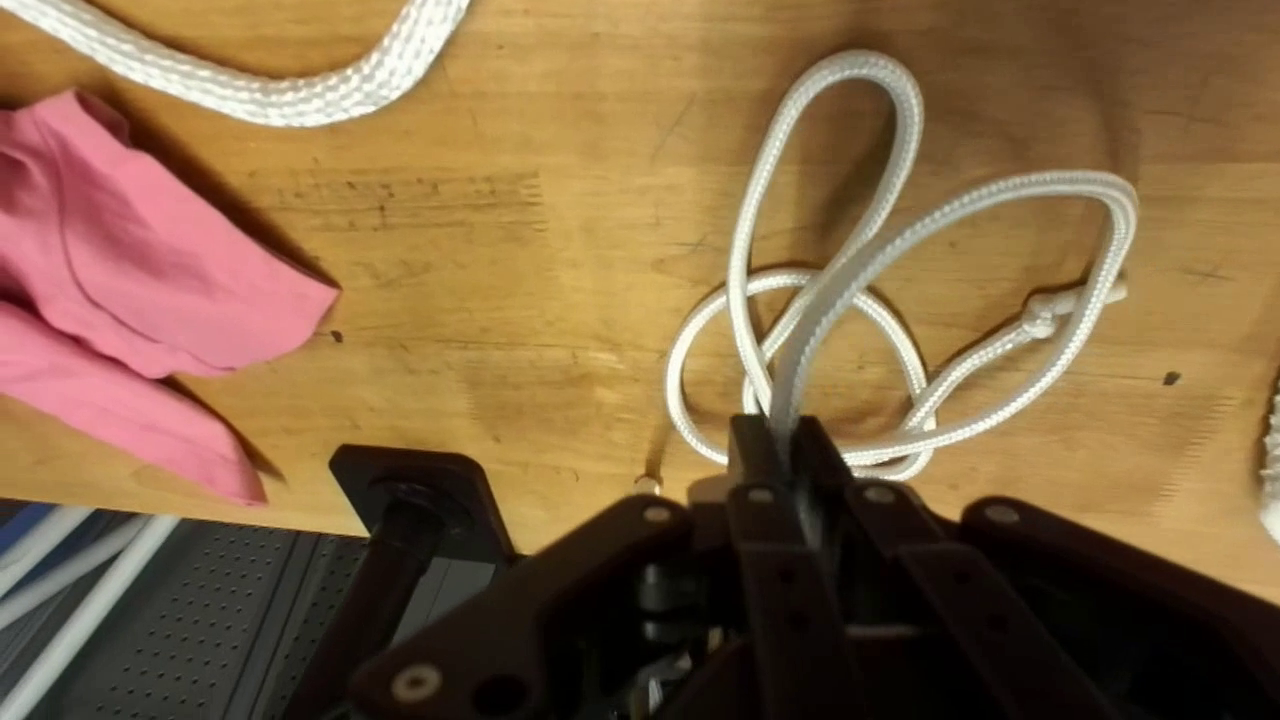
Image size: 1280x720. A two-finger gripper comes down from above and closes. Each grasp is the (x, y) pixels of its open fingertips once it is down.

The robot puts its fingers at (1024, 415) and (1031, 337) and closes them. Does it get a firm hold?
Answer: No

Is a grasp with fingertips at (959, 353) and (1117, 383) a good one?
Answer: Yes

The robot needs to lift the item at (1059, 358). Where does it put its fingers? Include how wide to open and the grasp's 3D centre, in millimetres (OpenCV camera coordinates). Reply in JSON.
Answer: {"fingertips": [[995, 360], [1065, 393]], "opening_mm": 28, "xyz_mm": [126, 4, 239]}

